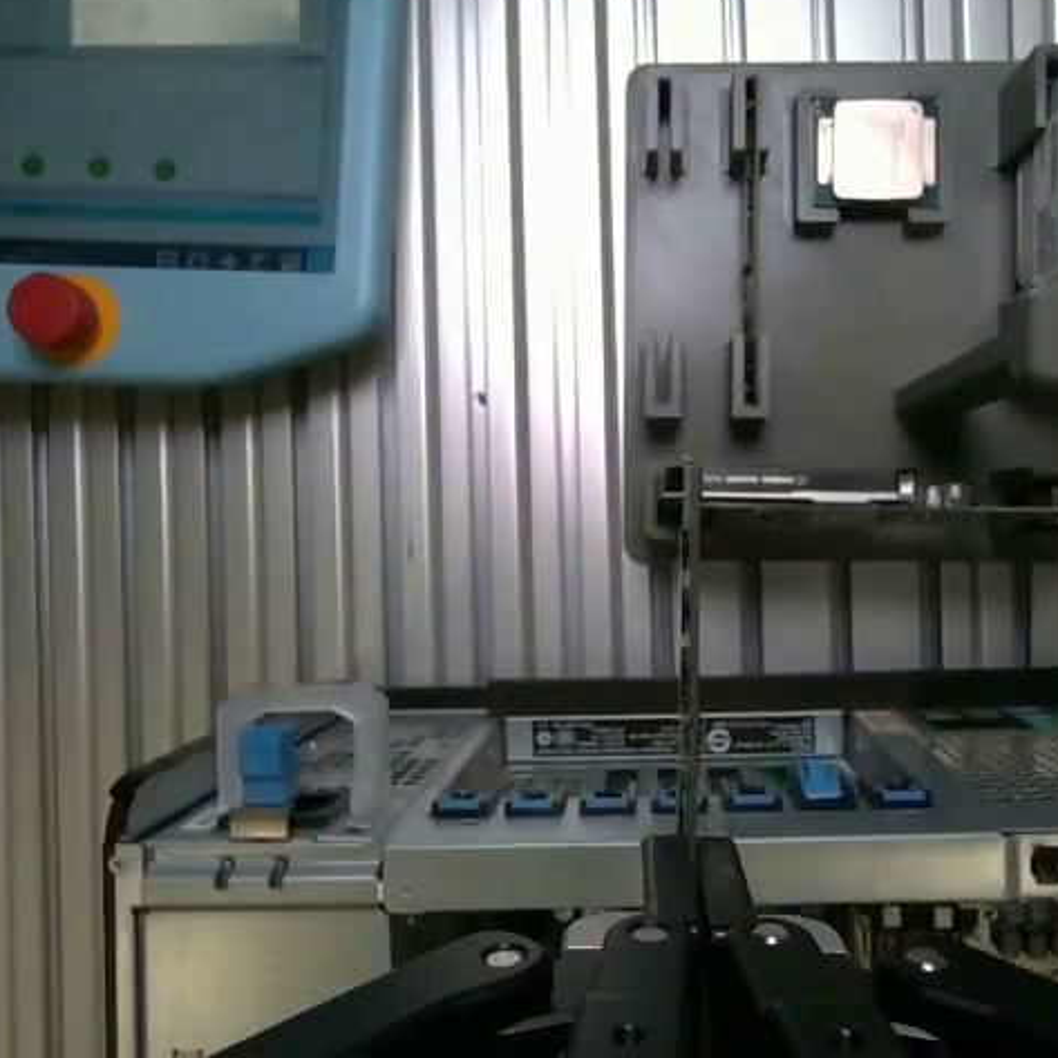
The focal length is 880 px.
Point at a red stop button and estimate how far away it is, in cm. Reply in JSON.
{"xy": [52, 314], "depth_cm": 33.7}
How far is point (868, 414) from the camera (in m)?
0.38
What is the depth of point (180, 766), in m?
0.25
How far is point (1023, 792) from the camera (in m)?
0.25
